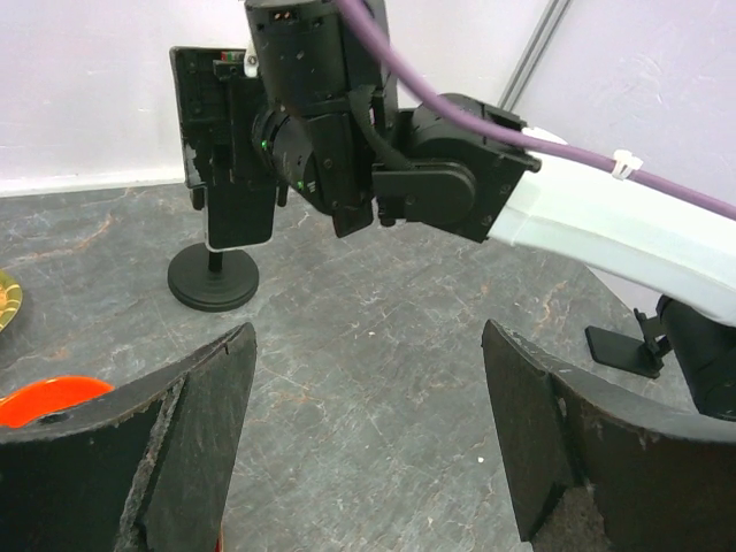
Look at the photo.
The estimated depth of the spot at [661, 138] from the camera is seven hundred fifty-three millimetres.
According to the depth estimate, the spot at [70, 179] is six hundred twenty-seven millimetres from the camera.
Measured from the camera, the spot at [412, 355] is five hundred ninety-three millimetres away.
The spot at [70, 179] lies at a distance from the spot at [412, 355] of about five hundred thirty-five millimetres.
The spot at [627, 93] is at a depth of seven hundred eighty-five millimetres.
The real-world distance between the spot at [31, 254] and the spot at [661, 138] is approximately nine hundred forty-five millimetres.
